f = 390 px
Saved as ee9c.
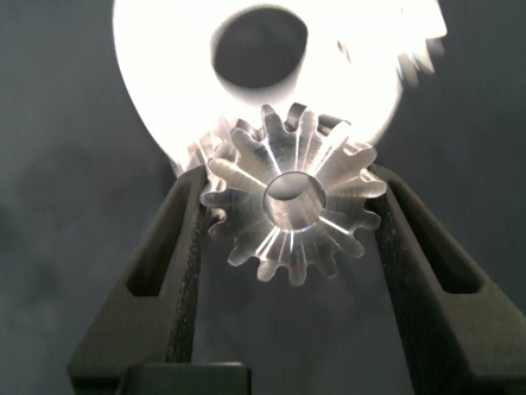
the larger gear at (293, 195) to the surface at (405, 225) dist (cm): 3.0
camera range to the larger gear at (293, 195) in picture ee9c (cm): 10.7
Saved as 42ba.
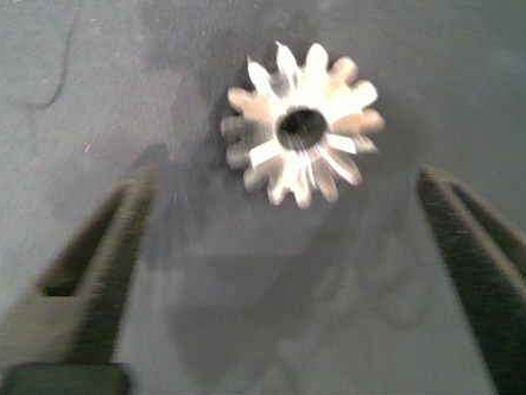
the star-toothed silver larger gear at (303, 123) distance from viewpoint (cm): 12.6
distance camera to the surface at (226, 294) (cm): 17.9
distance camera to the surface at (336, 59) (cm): 13.8
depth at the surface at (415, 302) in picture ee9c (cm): 8.5
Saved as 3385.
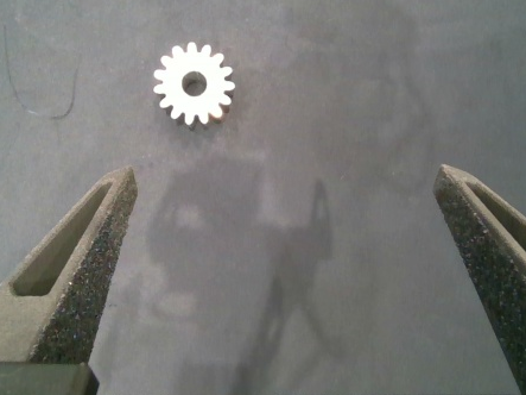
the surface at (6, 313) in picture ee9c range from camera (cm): 23.8
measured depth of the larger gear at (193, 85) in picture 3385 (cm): 25.5
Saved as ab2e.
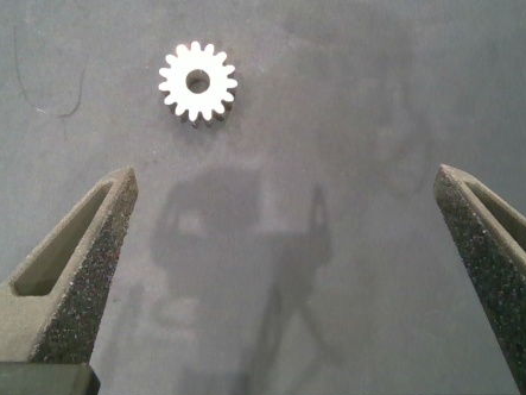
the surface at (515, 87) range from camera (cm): 29.4
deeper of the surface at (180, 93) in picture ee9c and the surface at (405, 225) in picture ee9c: surface at (180, 93) in picture ee9c
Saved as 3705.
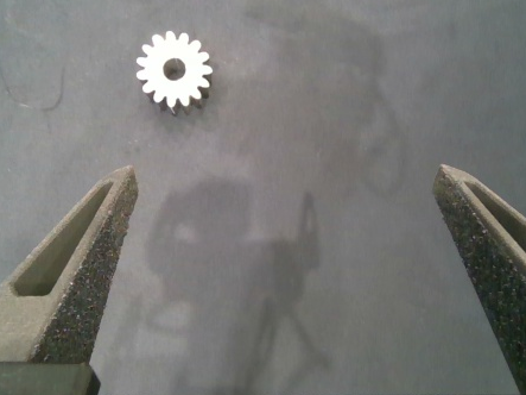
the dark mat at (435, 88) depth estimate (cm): 30.7
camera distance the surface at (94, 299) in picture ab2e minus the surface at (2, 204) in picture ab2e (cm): -17.3
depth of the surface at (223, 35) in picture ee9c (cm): 18.8
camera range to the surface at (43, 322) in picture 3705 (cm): 7.0
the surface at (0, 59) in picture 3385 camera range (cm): 25.0
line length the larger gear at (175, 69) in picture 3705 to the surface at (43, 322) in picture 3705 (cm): 23.3
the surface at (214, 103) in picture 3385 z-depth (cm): 23.8
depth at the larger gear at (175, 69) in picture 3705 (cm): 27.2
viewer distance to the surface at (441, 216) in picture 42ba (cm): 11.0
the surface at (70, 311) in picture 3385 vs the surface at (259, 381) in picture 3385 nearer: surface at (70, 311) in picture 3385
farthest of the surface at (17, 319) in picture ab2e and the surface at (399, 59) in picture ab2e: surface at (399, 59) in picture ab2e
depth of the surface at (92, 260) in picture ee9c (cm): 22.7
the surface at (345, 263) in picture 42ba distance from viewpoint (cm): 17.5
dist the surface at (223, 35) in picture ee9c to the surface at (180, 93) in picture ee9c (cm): 3.5
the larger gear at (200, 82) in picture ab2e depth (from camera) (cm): 26.5
